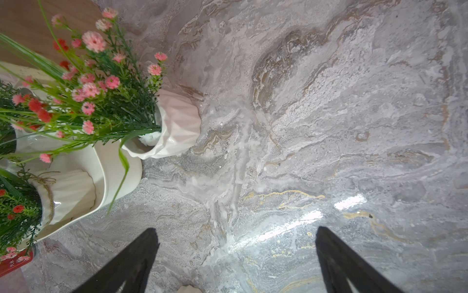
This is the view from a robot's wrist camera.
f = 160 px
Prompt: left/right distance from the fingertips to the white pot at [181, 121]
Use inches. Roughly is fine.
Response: Around 3 in left.

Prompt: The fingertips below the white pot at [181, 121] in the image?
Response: Yes.

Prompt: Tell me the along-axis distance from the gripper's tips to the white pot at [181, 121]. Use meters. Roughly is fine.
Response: 0.14 m or so.

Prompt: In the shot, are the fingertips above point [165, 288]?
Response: Yes.

